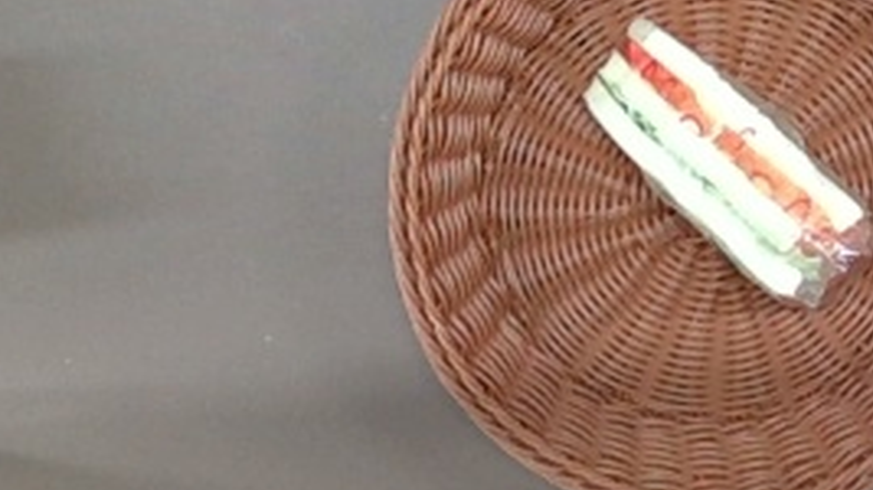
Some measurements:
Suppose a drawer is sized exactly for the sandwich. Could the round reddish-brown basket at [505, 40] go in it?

No

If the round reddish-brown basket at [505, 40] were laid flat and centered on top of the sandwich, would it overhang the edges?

Yes

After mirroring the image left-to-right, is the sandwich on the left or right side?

Left

